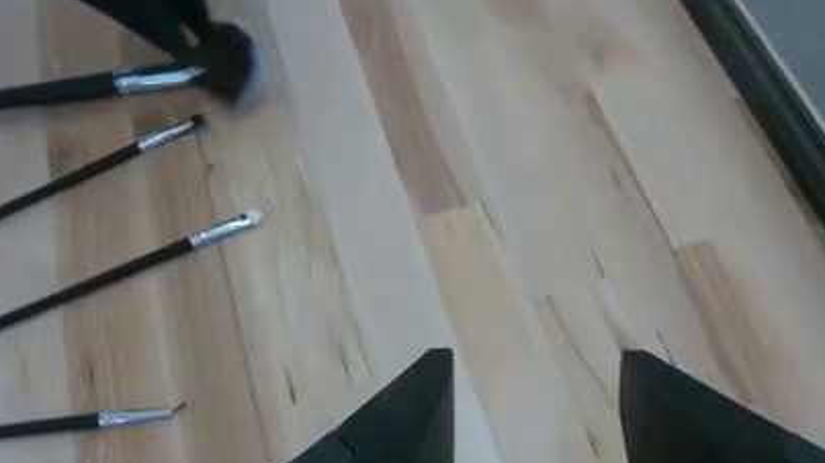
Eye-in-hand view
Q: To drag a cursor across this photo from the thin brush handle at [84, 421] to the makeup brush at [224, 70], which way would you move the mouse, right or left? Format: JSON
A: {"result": "right"}
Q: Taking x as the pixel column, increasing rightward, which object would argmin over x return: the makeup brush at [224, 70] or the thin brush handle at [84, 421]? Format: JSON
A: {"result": "the thin brush handle"}
